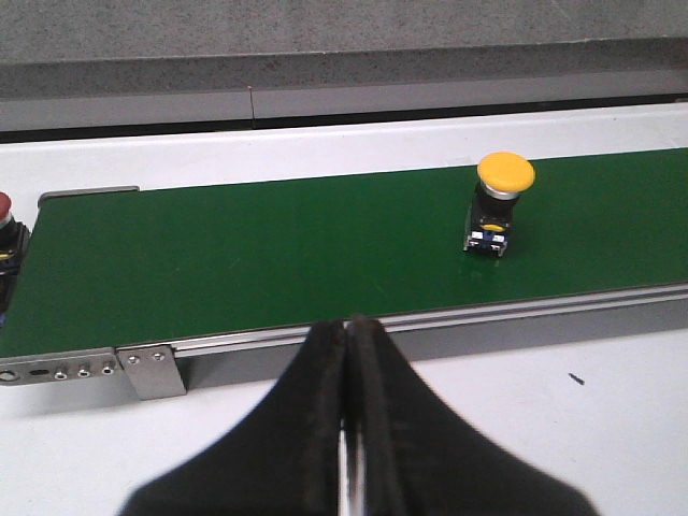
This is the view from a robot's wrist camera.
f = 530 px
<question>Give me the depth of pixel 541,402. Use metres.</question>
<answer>0.399 m.</answer>
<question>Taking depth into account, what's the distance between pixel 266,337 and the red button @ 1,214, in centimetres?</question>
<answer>23.3 cm.</answer>
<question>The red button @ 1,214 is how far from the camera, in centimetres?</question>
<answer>40.9 cm.</answer>
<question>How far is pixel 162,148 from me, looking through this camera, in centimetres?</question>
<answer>57.6 cm.</answer>
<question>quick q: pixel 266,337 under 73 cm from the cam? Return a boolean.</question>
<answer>True</answer>
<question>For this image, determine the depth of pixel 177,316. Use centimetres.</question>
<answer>35.6 cm.</answer>
